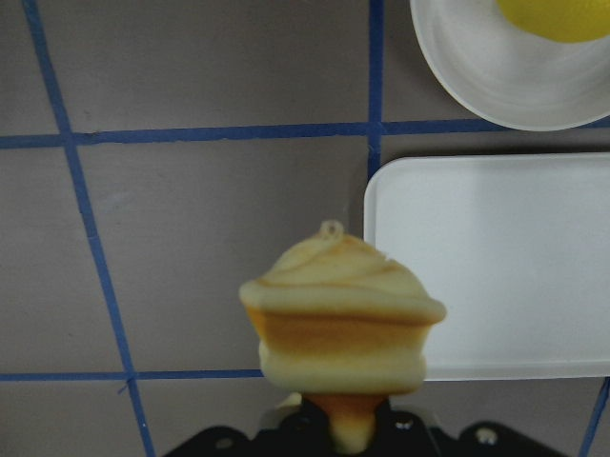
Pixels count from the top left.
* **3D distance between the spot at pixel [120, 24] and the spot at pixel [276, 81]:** 4 inches
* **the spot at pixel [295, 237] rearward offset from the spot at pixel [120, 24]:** 3 inches
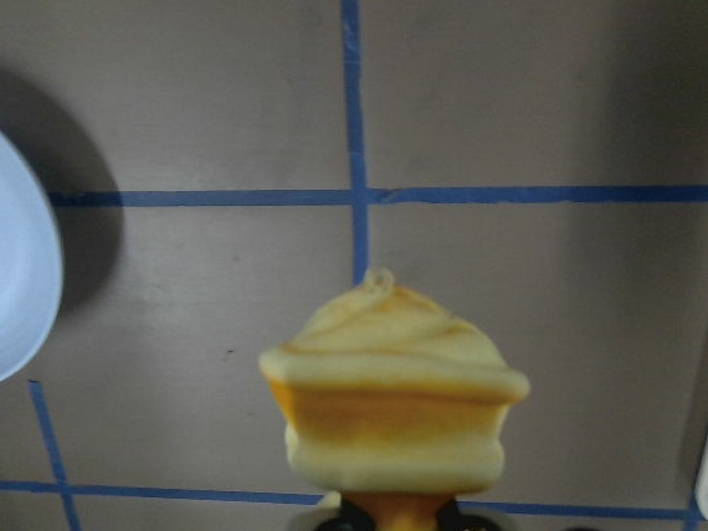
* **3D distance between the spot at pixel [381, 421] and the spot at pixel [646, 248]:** 11 inches
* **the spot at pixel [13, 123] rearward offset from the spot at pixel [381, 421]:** 9 inches
